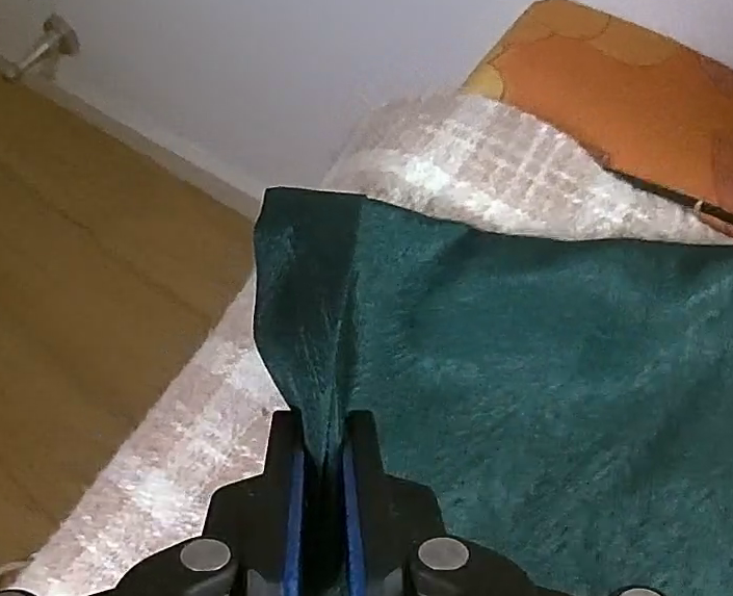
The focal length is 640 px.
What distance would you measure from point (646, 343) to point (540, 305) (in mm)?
34

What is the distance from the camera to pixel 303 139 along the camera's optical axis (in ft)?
1.698

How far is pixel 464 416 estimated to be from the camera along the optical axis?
165mm

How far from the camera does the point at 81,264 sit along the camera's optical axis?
0.644m

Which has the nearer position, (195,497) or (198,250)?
(195,497)

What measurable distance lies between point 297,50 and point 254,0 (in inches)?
1.92

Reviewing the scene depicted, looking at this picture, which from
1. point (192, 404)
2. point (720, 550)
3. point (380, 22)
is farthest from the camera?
point (380, 22)

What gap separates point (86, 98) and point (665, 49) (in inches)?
25.55

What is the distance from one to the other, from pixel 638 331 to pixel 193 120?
51.6 cm

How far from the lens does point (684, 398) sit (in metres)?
0.167

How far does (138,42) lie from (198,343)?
0.295 metres

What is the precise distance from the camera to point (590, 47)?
0.267m

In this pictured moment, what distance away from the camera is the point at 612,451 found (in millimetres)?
161

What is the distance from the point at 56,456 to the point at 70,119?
1.424 feet

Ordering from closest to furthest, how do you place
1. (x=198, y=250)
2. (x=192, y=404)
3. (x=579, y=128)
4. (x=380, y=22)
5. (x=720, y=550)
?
1. (x=720, y=550)
2. (x=192, y=404)
3. (x=579, y=128)
4. (x=380, y=22)
5. (x=198, y=250)

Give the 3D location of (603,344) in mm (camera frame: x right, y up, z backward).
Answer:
(67, -14, -174)

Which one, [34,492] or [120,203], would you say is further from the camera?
[120,203]

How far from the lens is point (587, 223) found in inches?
8.43

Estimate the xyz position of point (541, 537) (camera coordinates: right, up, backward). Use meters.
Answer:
(0.044, -0.060, -0.150)

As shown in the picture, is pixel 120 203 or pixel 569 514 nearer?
pixel 569 514

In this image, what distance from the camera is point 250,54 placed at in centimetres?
46.8

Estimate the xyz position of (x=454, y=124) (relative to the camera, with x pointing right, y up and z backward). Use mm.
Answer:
(34, 65, -237)

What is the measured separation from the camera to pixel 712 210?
21.7 centimetres
